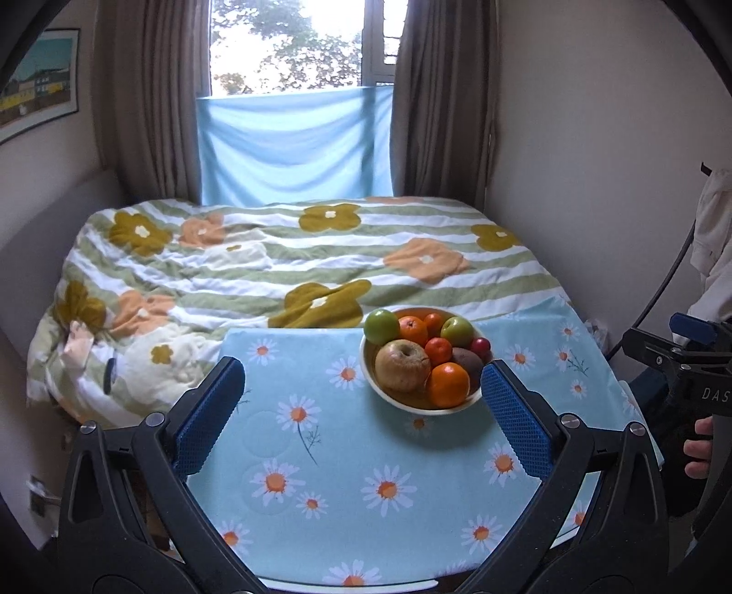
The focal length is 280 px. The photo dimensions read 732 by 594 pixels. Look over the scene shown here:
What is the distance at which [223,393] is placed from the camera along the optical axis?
90mm

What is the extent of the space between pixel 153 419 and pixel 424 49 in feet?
5.246

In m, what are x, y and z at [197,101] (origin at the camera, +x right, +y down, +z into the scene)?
(-0.907, -0.968, 1.102)

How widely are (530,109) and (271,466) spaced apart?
150.6 cm

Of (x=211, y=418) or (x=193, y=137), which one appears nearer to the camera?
(x=211, y=418)

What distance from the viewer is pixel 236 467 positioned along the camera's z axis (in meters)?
0.269

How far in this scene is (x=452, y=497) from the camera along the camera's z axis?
0.811 feet

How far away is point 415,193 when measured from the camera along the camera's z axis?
1.582 metres

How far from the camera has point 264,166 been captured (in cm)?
143.9

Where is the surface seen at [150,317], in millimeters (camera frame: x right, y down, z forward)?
(-674, 122, 694)

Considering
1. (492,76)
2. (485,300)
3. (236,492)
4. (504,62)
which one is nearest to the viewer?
(236,492)

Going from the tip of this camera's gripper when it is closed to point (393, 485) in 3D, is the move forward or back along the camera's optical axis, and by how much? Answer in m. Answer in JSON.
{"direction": "forward", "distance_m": 0.136}

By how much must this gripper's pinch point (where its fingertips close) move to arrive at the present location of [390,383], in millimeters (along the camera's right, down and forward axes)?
(34, 98, 210)

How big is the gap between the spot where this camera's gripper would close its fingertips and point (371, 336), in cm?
25.8

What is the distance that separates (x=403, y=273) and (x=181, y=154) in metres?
1.321

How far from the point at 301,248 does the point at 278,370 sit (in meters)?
0.666

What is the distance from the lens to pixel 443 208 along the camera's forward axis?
133.2 centimetres

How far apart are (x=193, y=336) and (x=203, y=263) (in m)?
0.371

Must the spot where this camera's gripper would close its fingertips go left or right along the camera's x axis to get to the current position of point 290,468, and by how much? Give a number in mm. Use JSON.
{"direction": "left", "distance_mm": 90}

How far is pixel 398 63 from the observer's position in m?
1.094

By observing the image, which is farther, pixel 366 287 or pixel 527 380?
pixel 366 287

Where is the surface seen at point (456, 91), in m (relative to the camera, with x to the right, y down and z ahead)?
(0.488, -0.991, 1.189)

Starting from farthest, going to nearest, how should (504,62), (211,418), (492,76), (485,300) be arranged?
(492,76) → (504,62) → (485,300) → (211,418)

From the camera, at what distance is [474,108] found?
1.253 meters

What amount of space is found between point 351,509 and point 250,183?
1.615 m

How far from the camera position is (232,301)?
0.791 m

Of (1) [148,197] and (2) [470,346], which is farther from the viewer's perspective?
(1) [148,197]
